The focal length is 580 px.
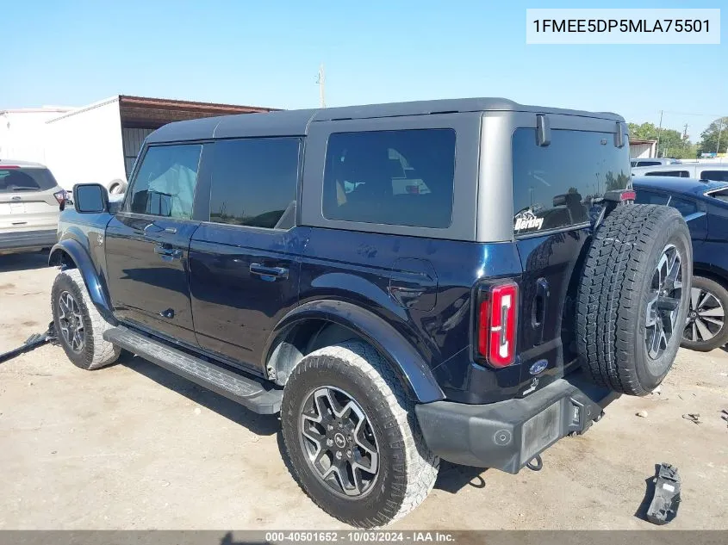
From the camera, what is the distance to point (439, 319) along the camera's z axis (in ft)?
7.89

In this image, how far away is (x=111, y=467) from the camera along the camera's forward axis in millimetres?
3477

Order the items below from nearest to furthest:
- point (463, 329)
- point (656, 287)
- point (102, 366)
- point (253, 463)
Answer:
point (463, 329), point (656, 287), point (253, 463), point (102, 366)

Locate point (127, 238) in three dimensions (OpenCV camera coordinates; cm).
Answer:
(-168, -24, 414)

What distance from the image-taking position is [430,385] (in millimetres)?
2479

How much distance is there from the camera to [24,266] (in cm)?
966

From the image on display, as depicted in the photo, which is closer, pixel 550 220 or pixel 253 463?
pixel 550 220

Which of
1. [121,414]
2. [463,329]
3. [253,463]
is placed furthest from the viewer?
[121,414]

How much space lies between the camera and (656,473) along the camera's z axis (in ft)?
11.1

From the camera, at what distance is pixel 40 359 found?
5.24 m

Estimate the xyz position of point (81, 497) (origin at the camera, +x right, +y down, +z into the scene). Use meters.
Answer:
(-1.55, 1.23, 3.18)

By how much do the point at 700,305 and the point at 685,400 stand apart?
4.14 feet

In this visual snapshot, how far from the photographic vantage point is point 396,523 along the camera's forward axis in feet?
9.64

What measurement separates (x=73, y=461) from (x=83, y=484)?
0.30m

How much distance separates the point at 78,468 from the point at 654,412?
385 centimetres

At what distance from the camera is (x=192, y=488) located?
326 cm

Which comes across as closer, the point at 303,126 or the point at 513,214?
the point at 513,214

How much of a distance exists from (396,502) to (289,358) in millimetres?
991

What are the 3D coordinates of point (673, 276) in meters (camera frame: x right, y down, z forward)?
(1.57, 0.02, 2.96)

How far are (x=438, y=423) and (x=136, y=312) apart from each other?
2.72 meters

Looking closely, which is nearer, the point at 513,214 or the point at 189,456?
the point at 513,214

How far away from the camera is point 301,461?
306cm

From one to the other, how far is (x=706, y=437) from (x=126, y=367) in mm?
4519
